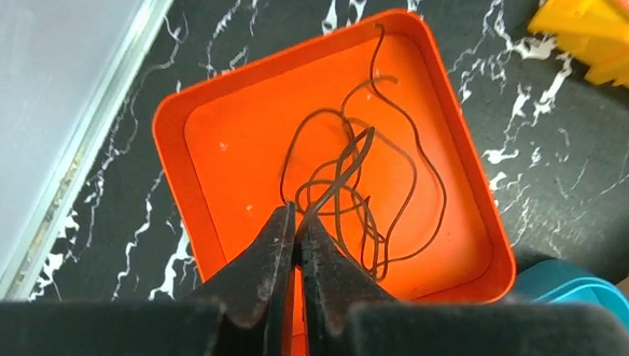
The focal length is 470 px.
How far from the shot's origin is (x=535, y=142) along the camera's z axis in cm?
32.1

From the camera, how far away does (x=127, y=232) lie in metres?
0.358

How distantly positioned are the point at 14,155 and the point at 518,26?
37.5cm

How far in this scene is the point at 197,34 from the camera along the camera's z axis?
34.7cm

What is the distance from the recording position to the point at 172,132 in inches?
12.66

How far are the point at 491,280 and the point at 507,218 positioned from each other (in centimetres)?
4.7

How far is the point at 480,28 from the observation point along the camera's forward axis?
0.323 m

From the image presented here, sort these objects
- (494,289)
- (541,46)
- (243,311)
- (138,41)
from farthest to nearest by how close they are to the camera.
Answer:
1. (138,41)
2. (541,46)
3. (494,289)
4. (243,311)

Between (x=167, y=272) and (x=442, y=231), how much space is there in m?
0.206

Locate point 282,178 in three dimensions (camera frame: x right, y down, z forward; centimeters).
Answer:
(-2.3, 0.0, 33.8)

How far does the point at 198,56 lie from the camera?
34.7 centimetres

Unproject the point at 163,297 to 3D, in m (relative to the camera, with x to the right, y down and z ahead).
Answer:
(-0.116, 0.091, 0.356)

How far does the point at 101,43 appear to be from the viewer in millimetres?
351

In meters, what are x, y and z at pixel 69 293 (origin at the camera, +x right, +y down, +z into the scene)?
(-0.194, 0.091, 0.365)

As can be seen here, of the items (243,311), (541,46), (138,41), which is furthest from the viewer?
(138,41)

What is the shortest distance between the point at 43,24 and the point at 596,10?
14.48 inches

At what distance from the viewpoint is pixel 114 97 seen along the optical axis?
0.359m

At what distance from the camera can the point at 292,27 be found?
1.107 feet

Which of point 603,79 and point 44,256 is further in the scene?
point 44,256

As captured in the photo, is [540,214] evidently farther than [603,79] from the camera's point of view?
Yes

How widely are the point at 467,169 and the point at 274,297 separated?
10.03 inches

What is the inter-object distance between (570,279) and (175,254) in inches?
10.50
